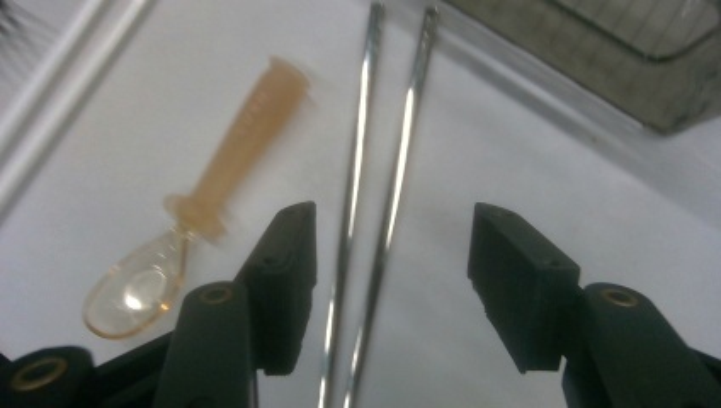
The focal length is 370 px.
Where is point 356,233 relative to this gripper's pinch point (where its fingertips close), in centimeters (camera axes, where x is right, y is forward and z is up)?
(-1.1, 4.8, -0.6)

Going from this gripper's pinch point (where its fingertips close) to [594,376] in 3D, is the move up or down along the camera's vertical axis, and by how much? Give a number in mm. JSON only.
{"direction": "down", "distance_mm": 20}

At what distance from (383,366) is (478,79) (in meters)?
0.135

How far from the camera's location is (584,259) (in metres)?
0.158

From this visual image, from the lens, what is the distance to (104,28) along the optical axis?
0.175 m

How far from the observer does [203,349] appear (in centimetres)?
5.4

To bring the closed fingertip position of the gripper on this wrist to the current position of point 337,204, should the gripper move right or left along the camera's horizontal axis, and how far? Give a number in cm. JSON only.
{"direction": "left", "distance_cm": 1.9}

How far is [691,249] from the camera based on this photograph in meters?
0.159

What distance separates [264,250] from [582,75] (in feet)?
0.530

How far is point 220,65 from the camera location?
6.79 inches

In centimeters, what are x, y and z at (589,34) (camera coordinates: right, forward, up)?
(9.0, 14.4, 6.7)

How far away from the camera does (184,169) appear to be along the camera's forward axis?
164mm

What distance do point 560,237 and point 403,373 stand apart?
89mm

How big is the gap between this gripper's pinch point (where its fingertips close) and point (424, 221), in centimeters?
5.2

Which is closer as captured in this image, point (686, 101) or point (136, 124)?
point (686, 101)

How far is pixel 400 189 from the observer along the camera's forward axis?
0.163 metres

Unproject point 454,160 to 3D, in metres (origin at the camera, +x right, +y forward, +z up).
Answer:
(0.042, 0.166, 0.020)

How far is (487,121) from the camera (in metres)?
0.169

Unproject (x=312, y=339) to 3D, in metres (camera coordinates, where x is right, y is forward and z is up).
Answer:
(-0.020, 0.153, -0.056)

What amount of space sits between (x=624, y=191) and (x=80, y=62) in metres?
0.257

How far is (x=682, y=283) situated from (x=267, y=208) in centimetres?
18.1

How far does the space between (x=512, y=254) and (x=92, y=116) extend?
186 mm

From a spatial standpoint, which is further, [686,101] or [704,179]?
[704,179]

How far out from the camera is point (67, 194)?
162 millimetres
